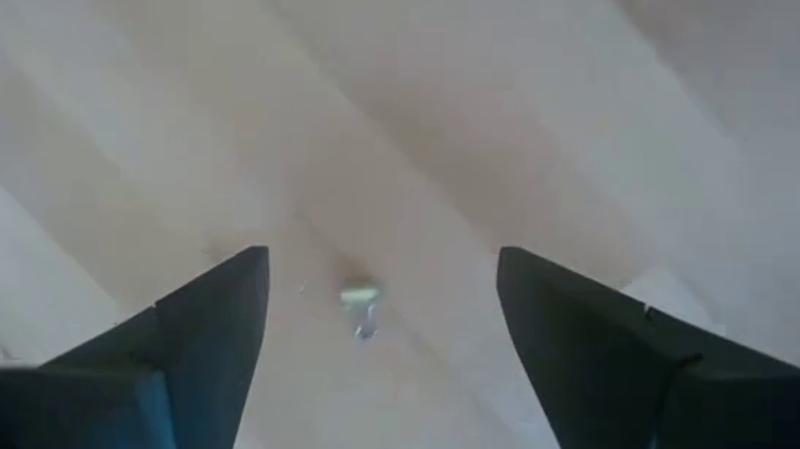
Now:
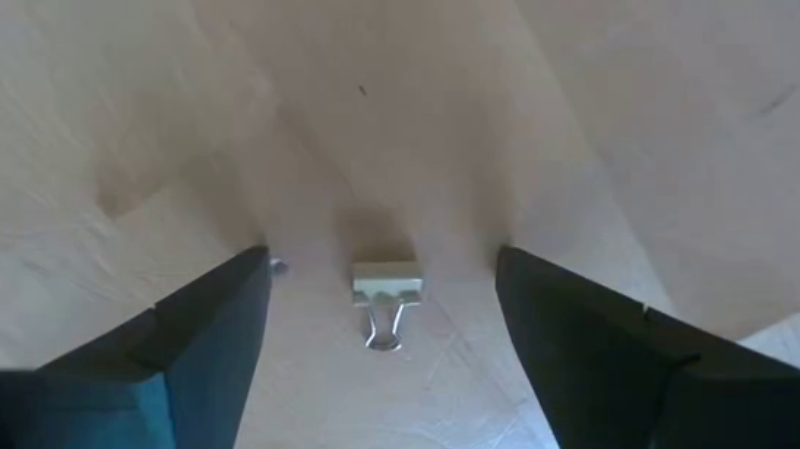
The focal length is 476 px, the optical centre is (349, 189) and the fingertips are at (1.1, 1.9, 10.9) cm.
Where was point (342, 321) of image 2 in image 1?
[340, 319]
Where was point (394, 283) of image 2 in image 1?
[362, 292]
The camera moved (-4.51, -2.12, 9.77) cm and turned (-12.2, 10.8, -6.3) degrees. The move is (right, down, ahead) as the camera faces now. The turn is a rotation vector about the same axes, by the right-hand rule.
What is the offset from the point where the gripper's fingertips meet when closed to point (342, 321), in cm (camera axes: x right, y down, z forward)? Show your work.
In image 1: (340, 319)
Lens distortion: small
With the camera's turn undone = (340, 319) rotated by (12.2, -10.8, 6.3) degrees = (242, 210)
Disparity in y = 210 − 321 = -111 px
Pixels from centre = 210 − 189 = 21 px
Depth = (focal length × move down − pixels from centre × move ahead) / disparity = (476 × (-2.12) − 21 × 9.77) / (-111) = (-1009.12 − 205.17) / (-111) = -1214.29 / (-111) = 10.9 cm
Right of the camera = (x − centre x) × depth / focal length = (342 − 349) × 10.9 / 476 = -0.2 cm
Down from the camera = (y − centre y) × depth / focal length = (321 − 189) × 10.9 / 476 = 3.0 cm
Offset = (right, down, depth) − fingertips = (-0.2, 3.0, 10.9) − (1.1, 1.9, 10.9) = (-1.3, 1.1, 0.0) cm
Between the fingers? maybe
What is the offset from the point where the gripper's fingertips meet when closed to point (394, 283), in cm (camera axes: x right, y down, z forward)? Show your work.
In image 1: (362, 292)
Lens distortion: small
With the camera's turn undone = (362, 292) rotated by (12.2, -10.8, 6.3) degrees = (266, 186)
Disparity in x = 266 − 394 = -128 px
Pixels from centre = 266 − 349 = -83 px
Depth = (focal length × move right − pixels from centre × move ahead) / disparity = (476 × (-4.51) − (-83) × 9.77) / (-128) = (-2146.76 − (-810.91)) / (-128) = -1335.85 / (-128) = 10.4 cm
Right of the camera = (x − centre x) × depth / focal length = (394 − 349) × 10.4 / 476 = 1.0 cm
Down from the camera = (y − centre y) × depth / focal length = (283 − 189) × 10.4 / 476 = 2.1 cm
Offset = (right, down, depth) − fingertips = (1.0, 2.1, 10.4) − (1.1, 1.9, 10.9) = (-0.1, 0.2, -0.5) cm
Between the fingers? yes
